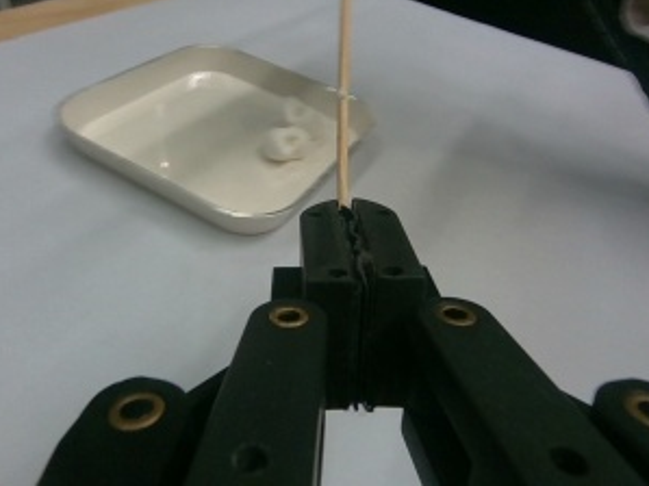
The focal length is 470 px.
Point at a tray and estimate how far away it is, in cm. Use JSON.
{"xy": [124, 94], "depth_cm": 29.9}
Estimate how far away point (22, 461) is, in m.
0.149
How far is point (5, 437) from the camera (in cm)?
15.3
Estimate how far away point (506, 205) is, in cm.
28.9
